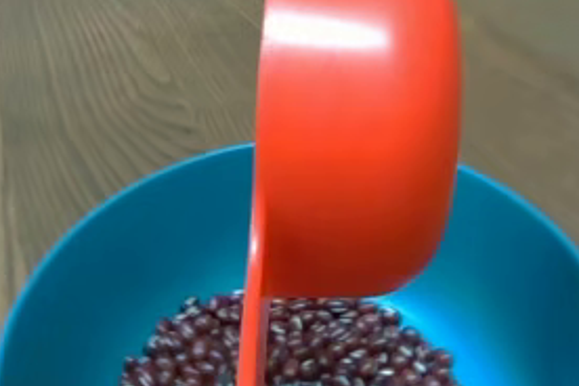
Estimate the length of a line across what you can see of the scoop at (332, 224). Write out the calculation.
Physical size ≈ 2.7 cm
Edges: (252, 219), (440, 232)
Size in pixels = √((440 − 252)² + (232 − 219)²) = 188 px
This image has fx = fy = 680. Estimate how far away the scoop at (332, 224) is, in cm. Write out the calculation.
Depth = focal length × physical size ÷ size in pixels = 680 × 2.7 ÷ 188 = 9.8 cm
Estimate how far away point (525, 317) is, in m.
0.213
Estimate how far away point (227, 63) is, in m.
0.514
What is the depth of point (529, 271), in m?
0.211
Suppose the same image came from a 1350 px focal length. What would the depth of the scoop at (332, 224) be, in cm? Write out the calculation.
Depth = focal length × physical size ÷ size in pixels = 1350 × 2.7 ÷ 188 = 19.4 cm
